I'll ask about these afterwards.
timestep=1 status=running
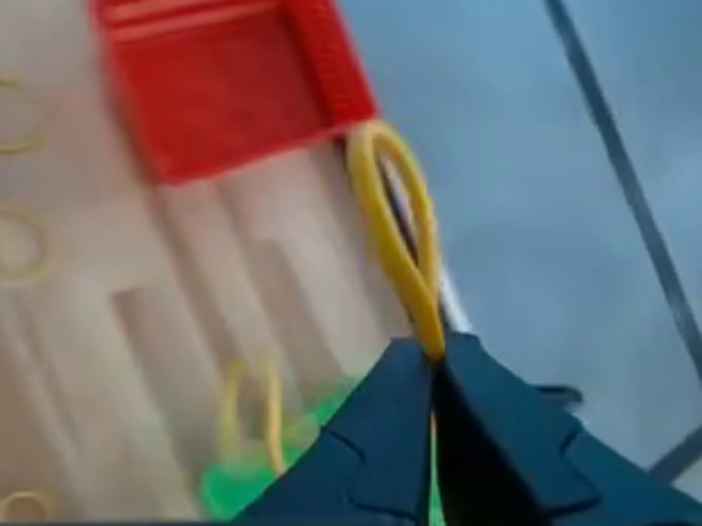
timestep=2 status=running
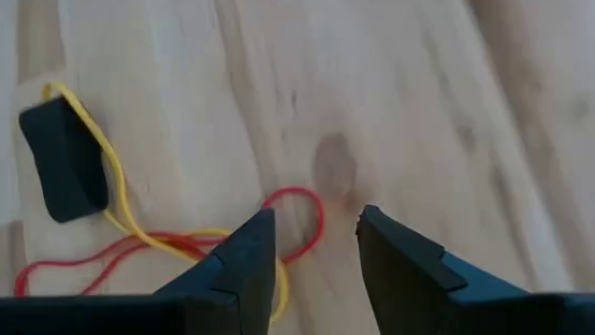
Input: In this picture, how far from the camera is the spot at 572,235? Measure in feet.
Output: Roughly 0.4 feet.
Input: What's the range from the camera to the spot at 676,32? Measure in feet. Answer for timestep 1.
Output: Roughly 7.0 feet.
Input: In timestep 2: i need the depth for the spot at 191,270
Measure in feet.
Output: Roughly 0.2 feet.
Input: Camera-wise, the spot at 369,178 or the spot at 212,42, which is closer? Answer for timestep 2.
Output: The spot at 369,178.
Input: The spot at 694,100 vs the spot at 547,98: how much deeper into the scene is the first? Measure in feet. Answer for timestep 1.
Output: Roughly 1.0 feet.
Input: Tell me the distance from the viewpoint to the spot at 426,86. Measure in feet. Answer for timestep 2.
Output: Roughly 0.4 feet.
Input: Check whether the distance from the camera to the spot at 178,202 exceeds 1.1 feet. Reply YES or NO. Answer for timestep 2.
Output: NO.
